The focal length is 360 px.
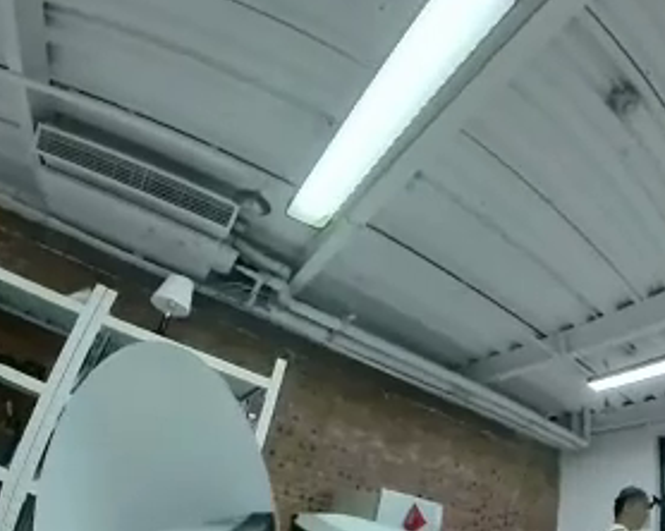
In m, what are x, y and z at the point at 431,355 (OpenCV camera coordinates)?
(0.906, 0.780, 3.178)

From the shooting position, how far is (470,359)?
308.8cm

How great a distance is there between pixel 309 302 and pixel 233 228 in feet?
2.881

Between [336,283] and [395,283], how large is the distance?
429 mm

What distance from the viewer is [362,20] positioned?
4.350ft

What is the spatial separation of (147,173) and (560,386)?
375.4cm

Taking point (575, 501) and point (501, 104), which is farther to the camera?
point (575, 501)

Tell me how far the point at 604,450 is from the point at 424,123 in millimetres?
3902

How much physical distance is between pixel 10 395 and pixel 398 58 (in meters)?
2.407

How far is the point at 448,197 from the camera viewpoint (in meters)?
1.876

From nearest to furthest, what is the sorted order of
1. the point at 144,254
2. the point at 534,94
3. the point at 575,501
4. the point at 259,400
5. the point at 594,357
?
the point at 534,94 < the point at 259,400 < the point at 144,254 < the point at 594,357 < the point at 575,501

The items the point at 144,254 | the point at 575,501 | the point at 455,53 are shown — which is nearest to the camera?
the point at 455,53

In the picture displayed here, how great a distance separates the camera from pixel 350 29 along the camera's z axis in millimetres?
1362

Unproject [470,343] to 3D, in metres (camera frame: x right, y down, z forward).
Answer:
(1.141, 0.605, 2.894)

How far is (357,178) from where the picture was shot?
145.4 centimetres

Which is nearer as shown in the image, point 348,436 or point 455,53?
point 455,53

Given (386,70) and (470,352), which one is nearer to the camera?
(386,70)

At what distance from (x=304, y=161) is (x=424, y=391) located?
7.014 ft

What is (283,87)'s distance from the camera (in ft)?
5.241

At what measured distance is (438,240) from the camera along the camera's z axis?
212.2cm

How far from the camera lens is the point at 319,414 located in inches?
95.31

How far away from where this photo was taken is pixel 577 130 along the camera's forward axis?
1434 millimetres

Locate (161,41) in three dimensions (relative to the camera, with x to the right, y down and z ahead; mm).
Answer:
(-727, -1054, 1463)
